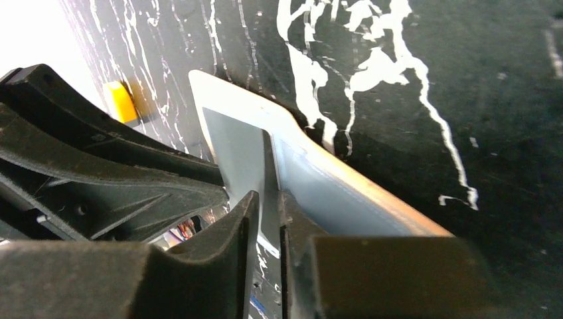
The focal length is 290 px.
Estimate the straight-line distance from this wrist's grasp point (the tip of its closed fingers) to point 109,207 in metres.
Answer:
0.093

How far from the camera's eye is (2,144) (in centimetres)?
11.5

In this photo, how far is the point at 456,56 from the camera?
0.221ft

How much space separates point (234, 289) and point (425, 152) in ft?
0.215

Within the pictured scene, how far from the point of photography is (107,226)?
0.525 ft

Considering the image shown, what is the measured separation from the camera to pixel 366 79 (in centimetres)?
8.9

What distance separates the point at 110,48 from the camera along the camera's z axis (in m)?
0.325

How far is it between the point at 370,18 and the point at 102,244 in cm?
8.2

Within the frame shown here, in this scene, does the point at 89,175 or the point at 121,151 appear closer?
the point at 89,175

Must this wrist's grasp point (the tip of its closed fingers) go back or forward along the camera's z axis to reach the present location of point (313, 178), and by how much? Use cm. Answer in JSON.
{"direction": "back", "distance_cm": 2.8}

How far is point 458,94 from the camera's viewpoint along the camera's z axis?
0.070 metres

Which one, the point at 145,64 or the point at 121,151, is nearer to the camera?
the point at 121,151

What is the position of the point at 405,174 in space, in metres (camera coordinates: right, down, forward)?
(0.040, 0.004, 0.093)

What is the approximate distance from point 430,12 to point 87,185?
0.169 meters

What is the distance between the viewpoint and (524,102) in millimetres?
61

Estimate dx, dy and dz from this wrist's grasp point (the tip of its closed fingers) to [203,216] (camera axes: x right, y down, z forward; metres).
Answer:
(-0.086, 0.047, 0.194)

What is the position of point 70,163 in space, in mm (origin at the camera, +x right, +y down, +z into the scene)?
(-100, 0, 134)

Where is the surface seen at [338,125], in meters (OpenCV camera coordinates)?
(0.021, -0.013, 0.106)

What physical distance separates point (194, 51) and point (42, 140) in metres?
0.089

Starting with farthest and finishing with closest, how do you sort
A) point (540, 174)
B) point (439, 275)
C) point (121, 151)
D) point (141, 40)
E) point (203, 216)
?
1. point (203, 216)
2. point (141, 40)
3. point (121, 151)
4. point (540, 174)
5. point (439, 275)

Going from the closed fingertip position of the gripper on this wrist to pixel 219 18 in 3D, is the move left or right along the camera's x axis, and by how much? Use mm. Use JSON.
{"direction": "left", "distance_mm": 22}

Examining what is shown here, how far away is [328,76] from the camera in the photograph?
10.0cm

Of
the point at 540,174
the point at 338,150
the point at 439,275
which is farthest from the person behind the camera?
the point at 338,150

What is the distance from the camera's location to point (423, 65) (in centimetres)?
7.4

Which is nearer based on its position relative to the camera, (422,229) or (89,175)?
(422,229)

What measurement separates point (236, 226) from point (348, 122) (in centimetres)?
5.2
